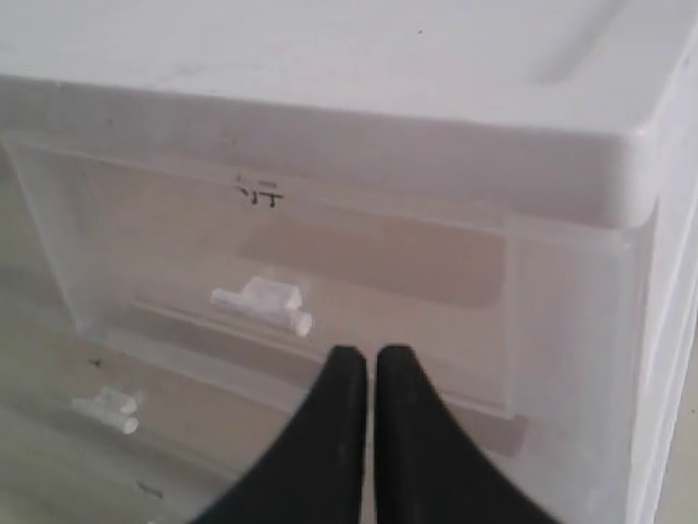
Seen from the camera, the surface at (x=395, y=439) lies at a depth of 0.089 metres.
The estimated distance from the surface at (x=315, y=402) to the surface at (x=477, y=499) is 0.029 metres.
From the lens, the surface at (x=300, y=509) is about 0.072 metres away.
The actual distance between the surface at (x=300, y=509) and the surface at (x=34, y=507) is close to 0.348 metres.
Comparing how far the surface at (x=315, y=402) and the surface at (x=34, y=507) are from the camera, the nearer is the surface at (x=315, y=402).
